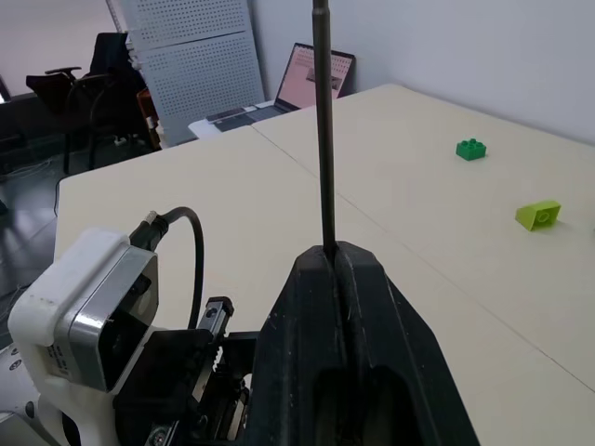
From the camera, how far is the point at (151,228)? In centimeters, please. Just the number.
16.8
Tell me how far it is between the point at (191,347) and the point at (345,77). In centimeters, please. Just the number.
114.6
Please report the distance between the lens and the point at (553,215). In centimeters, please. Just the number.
41.5
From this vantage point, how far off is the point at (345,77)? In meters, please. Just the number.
1.160
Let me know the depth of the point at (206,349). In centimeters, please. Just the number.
16.9
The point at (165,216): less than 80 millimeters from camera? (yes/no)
no
